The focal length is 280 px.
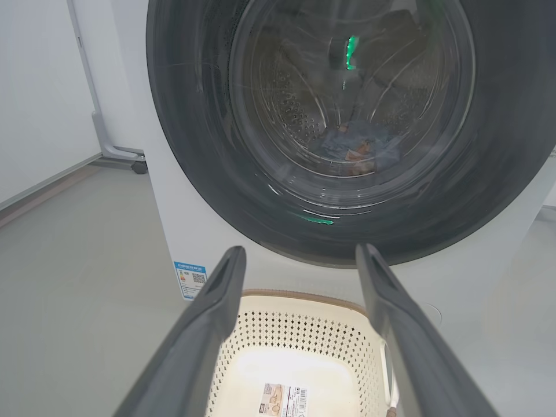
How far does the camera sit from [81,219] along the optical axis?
934mm

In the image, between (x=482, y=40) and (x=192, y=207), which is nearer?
(x=482, y=40)

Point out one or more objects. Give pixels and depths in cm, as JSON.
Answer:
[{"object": "washing machine door", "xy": [521, 116], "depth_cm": 28.3}]

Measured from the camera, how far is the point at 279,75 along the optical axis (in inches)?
15.20

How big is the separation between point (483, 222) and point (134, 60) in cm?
49.9

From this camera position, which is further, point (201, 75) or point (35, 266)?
point (35, 266)

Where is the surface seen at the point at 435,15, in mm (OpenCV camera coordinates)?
(170, -209, 297)

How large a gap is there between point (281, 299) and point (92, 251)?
1.987 ft

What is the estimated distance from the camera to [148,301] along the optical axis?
64.9 cm

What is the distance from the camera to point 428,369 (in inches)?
2.28

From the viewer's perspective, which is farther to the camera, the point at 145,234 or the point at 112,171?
the point at 112,171

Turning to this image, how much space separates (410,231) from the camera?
0.375m

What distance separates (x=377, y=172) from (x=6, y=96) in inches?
41.65

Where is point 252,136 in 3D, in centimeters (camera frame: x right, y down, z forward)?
(-3.7, -10.4, 41.9)

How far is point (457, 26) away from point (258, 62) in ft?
0.766

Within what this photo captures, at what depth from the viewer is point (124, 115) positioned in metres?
1.133

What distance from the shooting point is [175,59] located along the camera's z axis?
1.137 feet

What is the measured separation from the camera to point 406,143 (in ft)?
1.268
